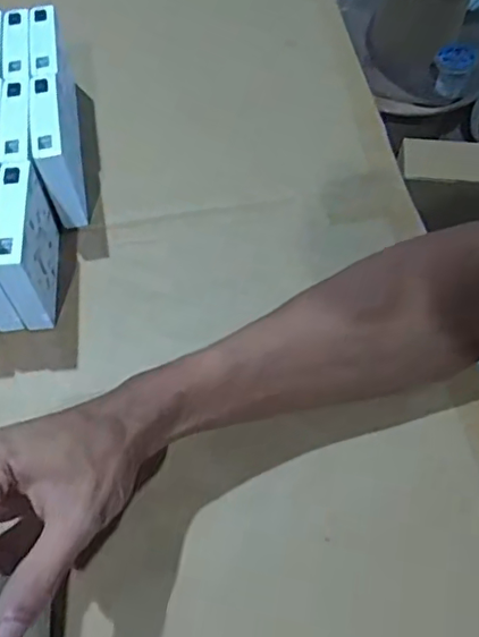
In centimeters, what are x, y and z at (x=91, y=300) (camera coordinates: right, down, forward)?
(-10.9, -1.4, 45.9)

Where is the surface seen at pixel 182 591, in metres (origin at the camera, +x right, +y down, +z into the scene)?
(-0.032, 0.146, 0.364)

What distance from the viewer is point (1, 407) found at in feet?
1.389

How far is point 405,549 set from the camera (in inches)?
15.14

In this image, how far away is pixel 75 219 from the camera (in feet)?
1.579

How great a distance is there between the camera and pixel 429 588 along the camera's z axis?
37.8cm

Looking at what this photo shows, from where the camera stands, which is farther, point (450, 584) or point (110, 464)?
point (450, 584)

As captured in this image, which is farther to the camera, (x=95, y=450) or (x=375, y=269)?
(x=375, y=269)

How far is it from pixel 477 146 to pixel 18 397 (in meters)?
0.940

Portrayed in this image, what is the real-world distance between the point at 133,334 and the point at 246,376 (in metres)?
0.119

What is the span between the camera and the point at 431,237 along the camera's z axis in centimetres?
40.1

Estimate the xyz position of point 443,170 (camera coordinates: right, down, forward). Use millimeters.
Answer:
(345, -255, 1084)

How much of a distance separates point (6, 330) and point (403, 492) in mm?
282

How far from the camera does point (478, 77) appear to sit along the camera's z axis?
1168 mm

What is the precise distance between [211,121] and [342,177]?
0.887ft

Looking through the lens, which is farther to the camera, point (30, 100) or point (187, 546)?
point (30, 100)

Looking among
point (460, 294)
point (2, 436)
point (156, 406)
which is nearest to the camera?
point (2, 436)

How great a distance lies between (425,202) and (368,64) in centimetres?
28.7

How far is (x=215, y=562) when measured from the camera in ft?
1.222

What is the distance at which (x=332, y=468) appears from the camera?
0.401m

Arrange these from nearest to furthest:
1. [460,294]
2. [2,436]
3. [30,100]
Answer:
[2,436]
[460,294]
[30,100]

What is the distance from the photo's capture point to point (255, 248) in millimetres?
490

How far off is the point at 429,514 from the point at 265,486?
0.095 meters
